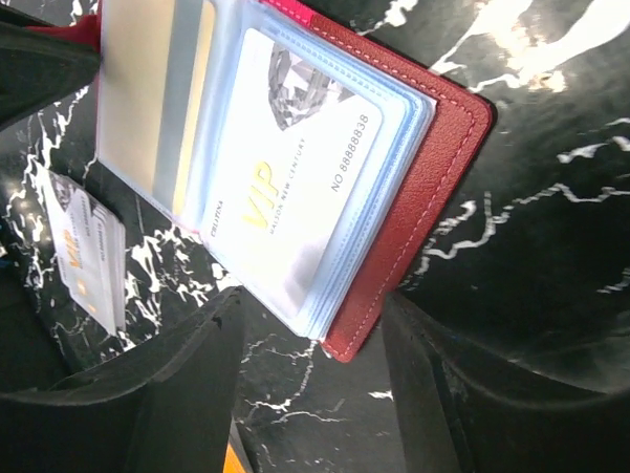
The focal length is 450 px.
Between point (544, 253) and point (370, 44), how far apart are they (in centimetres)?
7.2

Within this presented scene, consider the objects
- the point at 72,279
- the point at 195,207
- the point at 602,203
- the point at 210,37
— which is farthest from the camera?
the point at 72,279

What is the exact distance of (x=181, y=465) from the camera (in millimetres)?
81

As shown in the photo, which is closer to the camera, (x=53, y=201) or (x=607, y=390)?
(x=607, y=390)

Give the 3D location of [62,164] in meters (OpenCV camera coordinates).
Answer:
(-0.150, -0.043, 0.269)

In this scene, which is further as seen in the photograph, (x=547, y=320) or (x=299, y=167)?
(x=299, y=167)

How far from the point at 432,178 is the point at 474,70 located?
2.9 centimetres

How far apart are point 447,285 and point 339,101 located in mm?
63

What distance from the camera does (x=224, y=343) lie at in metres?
0.12

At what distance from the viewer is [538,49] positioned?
10.2 centimetres

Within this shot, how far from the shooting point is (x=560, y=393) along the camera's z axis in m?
0.07

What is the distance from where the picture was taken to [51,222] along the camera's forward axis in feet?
0.95

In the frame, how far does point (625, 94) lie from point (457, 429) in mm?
78

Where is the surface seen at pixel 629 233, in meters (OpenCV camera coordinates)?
(0.072, -0.001, 0.102)

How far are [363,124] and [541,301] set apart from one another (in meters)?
0.07

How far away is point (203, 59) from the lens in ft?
0.50

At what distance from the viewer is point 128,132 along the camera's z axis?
193 millimetres

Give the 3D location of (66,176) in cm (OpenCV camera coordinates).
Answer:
(-14.6, -3.5, 26.7)

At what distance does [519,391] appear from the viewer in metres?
0.07

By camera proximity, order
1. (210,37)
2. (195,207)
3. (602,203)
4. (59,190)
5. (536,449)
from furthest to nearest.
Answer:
(59,190)
(195,207)
(210,37)
(602,203)
(536,449)

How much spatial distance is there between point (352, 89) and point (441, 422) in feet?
0.28

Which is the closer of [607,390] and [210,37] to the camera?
[607,390]

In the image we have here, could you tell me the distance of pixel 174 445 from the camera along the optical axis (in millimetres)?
78
